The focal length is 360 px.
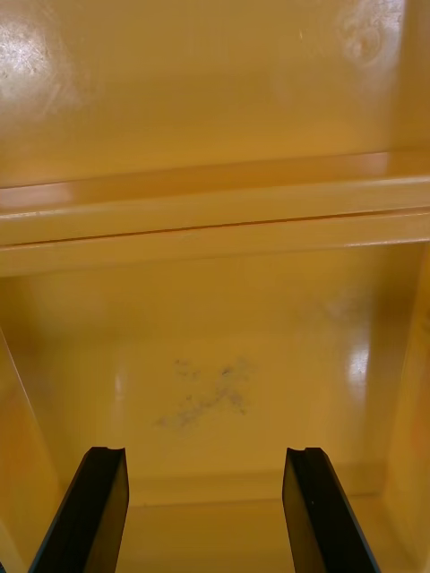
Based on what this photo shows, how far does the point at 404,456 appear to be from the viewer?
29.0cm

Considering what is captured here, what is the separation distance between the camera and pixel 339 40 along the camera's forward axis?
7.31 inches

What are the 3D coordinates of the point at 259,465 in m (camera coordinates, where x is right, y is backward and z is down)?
(0.046, -0.313, 0.159)

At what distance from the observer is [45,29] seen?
0.18 metres

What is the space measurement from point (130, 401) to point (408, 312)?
222 mm

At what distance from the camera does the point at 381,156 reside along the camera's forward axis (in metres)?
0.20

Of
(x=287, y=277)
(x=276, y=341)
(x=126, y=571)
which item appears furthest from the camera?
(x=126, y=571)

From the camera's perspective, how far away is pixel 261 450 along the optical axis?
1.003 ft

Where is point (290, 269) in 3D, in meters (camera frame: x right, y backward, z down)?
(0.056, -0.238, -0.012)

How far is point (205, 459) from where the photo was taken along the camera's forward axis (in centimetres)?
31.0

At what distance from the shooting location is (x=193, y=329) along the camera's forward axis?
256 mm

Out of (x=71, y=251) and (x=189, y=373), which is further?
(x=189, y=373)

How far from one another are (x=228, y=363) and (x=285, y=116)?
171mm

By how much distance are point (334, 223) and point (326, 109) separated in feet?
0.27

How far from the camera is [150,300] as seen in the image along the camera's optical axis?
0.809ft

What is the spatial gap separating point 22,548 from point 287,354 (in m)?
0.25

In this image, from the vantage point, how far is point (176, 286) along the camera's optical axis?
0.24 m

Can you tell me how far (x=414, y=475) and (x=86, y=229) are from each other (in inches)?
12.04

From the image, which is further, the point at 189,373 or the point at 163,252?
the point at 189,373

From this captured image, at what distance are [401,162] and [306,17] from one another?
90 millimetres

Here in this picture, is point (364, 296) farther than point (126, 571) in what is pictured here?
No

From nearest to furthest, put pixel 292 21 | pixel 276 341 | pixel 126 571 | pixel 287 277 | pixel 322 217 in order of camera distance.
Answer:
pixel 322 217 < pixel 292 21 < pixel 287 277 < pixel 276 341 < pixel 126 571

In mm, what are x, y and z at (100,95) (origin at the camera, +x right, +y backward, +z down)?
(-59, -195, -106)
